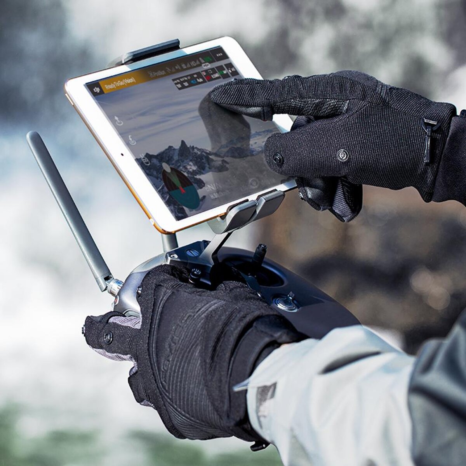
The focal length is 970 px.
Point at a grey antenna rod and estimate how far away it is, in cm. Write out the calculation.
Pixel: (72, 214)
Edge pixels: (30, 131), (114, 294)
Span in the image = √((114 - 30)² + (294 - 131)²) = 183 px
Physical span ≈ 16.5 cm
Distance from the camera = focal length × physical span / span in the image = 970 × 16.5 / 183 = 87.5 cm
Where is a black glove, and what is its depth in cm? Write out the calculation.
Pixel: (346, 134)
Edge pixels: (212, 98), (441, 156)
Span in the image = √((441 - 212)² + (156 - 98)²) = 236 px
Physical span ≈ 20.8 cm
Distance from the camera = focal length × physical span / span in the image = 970 × 20.8 / 236 = 85.5 cm
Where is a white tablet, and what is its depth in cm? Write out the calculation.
Pixel: (180, 132)
Edge pixels: (96, 72), (260, 193)
Span in the image = √((260 - 96)² + (193 - 72)²) = 204 px
Physical span ≈ 18.0 cm
Distance from the camera = focal length × physical span / span in the image = 970 × 18.0 / 204 = 85.6 cm
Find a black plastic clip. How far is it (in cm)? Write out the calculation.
Pixel: (145, 53)
Edge pixels: (108, 65), (179, 42)
Span in the image = √((179 - 108)² + (65 - 42)²) = 75 px
Physical span ≈ 6.8 cm
Distance from the camera = focal length × physical span / span in the image = 970 × 6.8 / 75 = 87.9 cm
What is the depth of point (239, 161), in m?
0.860
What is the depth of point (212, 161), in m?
0.849
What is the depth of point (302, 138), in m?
0.837
